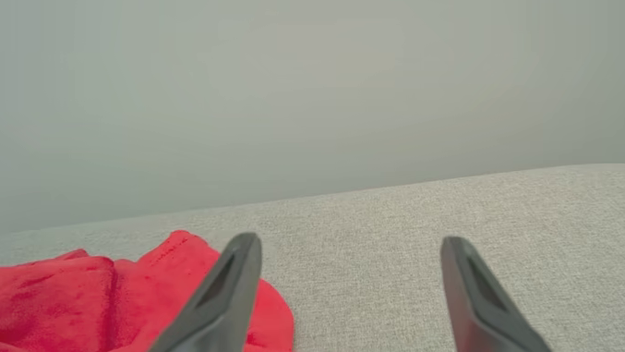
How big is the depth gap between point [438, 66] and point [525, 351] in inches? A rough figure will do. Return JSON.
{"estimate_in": 19}

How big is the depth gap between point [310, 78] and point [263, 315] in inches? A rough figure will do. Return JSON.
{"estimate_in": 12}

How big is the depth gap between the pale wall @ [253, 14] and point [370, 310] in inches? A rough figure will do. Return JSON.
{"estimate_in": 11}

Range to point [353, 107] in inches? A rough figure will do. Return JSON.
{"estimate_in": 23}

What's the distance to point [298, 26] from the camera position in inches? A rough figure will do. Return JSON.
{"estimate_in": 22}

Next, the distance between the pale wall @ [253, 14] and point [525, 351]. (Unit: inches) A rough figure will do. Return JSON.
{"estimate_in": 21}

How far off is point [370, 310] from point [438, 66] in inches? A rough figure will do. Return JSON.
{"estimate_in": 15}

